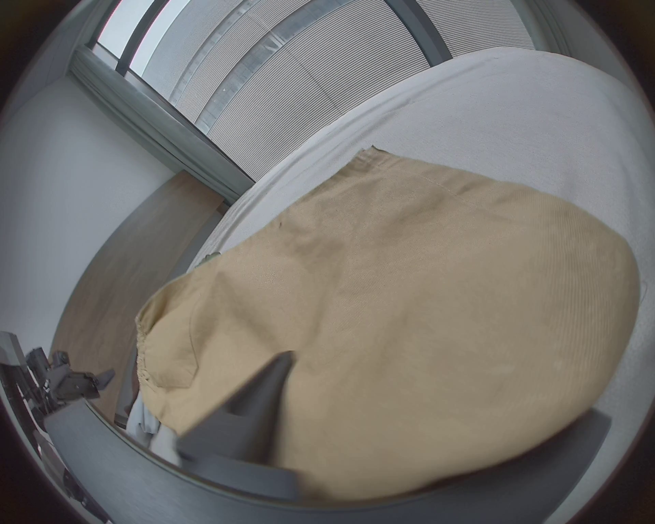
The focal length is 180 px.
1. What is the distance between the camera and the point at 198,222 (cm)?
94.6 cm
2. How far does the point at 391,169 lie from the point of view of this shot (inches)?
5.1 in
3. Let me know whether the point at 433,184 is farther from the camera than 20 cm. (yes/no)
no
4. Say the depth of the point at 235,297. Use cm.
14.4 cm
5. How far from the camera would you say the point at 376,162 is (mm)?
149 mm
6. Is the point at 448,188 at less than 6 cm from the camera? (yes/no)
no
